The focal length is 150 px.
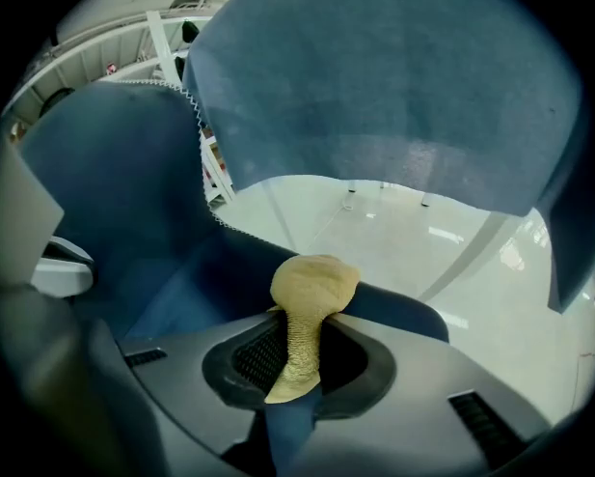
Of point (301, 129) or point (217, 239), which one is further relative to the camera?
point (217, 239)

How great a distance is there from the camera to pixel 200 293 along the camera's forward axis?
0.185 meters

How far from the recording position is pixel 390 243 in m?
0.650

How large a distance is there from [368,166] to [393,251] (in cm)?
59.8

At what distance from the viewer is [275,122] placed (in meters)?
0.184

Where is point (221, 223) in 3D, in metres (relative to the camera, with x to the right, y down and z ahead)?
(-0.151, -0.030, 0.270)

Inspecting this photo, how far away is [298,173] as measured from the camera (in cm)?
23.6

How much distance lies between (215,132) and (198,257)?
0.217 meters

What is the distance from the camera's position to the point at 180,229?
21.0 cm

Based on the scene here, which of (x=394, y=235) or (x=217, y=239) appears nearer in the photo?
(x=217, y=239)

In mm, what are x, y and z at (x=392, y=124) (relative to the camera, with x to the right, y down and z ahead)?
(104, -128, 119)

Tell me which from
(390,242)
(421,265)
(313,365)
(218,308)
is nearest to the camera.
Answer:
(313,365)

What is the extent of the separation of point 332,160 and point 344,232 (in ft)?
2.035

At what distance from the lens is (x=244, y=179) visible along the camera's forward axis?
0.902ft

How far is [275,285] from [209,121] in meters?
0.254

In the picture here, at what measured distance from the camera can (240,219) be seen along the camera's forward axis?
111.3 cm

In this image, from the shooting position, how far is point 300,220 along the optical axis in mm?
924

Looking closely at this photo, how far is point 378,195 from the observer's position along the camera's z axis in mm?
915

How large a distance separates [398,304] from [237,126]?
1.102 feet

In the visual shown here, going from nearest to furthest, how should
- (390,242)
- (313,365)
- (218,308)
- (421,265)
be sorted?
(313,365) < (218,308) < (421,265) < (390,242)

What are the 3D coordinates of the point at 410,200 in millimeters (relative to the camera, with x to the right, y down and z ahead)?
(760, -258, 815)

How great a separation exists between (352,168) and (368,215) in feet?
2.351

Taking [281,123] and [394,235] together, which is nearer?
[281,123]
